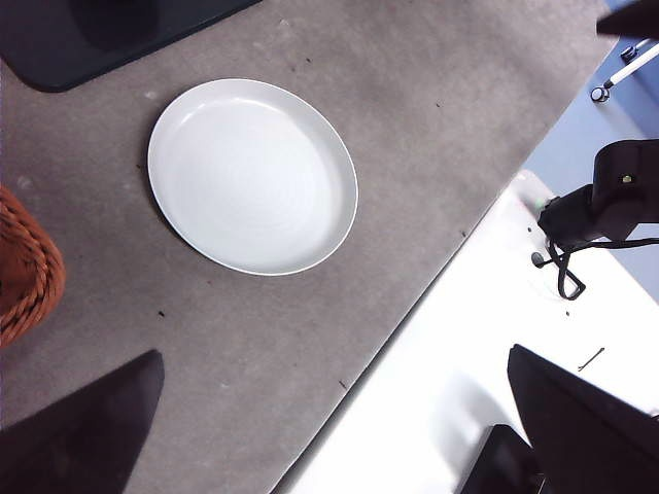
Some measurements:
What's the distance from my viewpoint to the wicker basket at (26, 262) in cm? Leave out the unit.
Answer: 27.9
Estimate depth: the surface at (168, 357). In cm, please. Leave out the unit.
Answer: 34.9
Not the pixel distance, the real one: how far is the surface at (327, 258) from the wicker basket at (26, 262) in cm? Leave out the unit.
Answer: 23.4
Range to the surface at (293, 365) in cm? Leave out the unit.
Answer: 38.8
